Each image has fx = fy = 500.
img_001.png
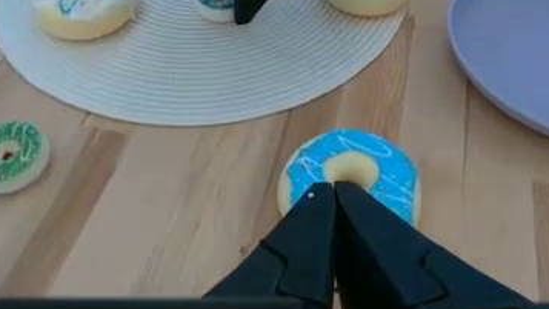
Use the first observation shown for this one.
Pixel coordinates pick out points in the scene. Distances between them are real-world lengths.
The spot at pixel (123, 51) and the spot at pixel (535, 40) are 322 millimetres apart.
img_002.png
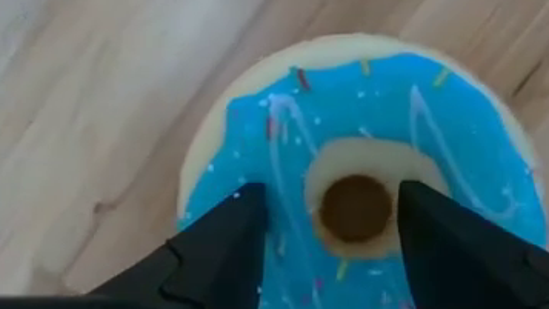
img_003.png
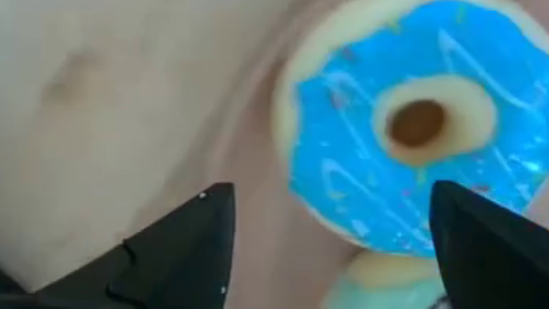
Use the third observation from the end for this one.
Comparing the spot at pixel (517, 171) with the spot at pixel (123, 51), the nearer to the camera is the spot at pixel (517, 171).
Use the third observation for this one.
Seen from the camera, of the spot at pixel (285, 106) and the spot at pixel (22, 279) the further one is the spot at pixel (22, 279).
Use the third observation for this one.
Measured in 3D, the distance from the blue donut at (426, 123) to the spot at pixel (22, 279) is 194 millimetres.
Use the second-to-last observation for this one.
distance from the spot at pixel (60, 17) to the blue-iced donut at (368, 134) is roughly 90 millimetres
